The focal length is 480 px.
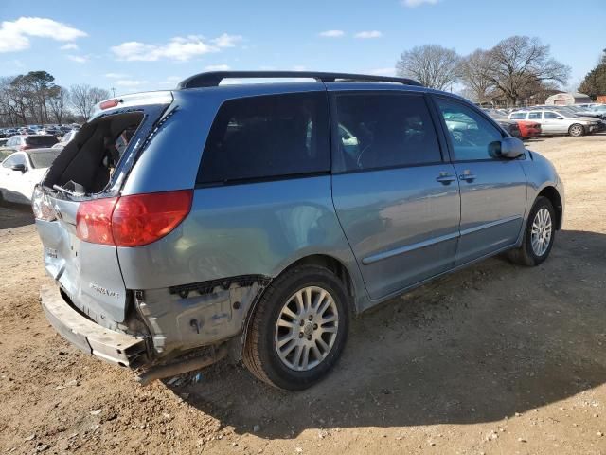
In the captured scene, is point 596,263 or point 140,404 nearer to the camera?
point 140,404

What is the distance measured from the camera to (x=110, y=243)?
7.86 feet

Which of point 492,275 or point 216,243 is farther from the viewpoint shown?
point 492,275

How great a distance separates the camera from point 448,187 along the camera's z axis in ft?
12.2

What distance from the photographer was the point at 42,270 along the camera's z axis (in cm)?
582

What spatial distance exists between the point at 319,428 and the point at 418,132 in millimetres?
2262

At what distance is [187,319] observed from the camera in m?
2.46

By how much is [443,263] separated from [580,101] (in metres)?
85.2

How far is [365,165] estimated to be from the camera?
3264 millimetres

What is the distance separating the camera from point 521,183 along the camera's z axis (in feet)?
14.9

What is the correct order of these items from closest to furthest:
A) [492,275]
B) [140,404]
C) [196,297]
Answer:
[196,297]
[140,404]
[492,275]

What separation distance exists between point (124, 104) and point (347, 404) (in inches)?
90.9

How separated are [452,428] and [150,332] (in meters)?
1.71

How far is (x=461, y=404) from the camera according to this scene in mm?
2844

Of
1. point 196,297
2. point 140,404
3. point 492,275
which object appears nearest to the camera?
point 196,297

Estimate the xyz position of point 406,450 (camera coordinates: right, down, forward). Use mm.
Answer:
(539, 1160, 2504)

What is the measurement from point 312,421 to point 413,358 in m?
0.95

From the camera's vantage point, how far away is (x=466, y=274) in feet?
15.9

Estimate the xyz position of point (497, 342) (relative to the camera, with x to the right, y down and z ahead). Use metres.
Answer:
(1.43, 0.84, 3.53)

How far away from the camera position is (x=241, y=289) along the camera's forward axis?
8.53 feet

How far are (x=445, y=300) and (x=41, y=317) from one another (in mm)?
3649

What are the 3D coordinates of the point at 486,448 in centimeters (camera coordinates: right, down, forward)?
(94, 114, 248)
